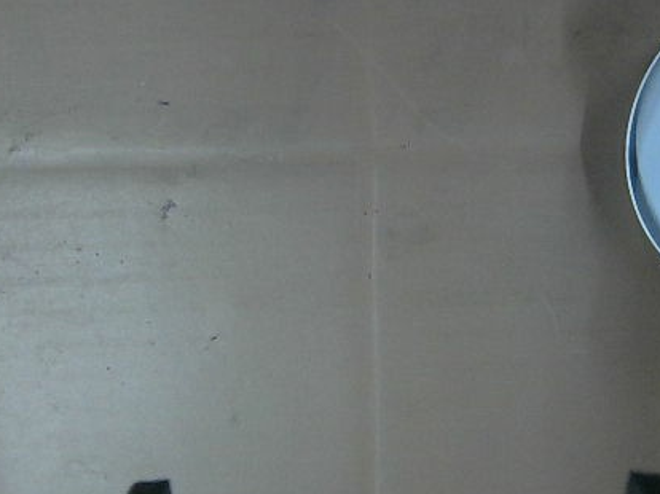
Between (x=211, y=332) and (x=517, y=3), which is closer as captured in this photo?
(x=517, y=3)

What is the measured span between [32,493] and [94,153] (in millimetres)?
217

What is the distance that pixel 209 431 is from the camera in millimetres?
462

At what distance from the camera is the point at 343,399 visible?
45.8 cm

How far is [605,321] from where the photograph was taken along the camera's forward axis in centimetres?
44.8

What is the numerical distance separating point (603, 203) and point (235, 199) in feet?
0.715

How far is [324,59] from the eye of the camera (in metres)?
0.425

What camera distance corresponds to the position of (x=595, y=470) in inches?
18.23

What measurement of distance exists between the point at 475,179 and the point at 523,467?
18.3cm

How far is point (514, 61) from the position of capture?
16.70 inches

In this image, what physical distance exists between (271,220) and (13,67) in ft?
0.566

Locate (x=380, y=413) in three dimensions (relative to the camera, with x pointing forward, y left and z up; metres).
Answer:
(0.459, -0.031, -0.102)

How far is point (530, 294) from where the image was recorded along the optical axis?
446 mm

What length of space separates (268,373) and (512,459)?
0.161 metres

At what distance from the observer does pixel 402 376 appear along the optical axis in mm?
455

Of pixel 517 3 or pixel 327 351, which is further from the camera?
pixel 327 351

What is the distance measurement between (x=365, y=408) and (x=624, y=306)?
168 mm

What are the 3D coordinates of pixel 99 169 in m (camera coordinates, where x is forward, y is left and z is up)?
(0.437, 0.135, 0.046)

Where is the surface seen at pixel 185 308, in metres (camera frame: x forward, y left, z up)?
(0.450, 0.087, -0.037)

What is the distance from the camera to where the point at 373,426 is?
46.0 cm
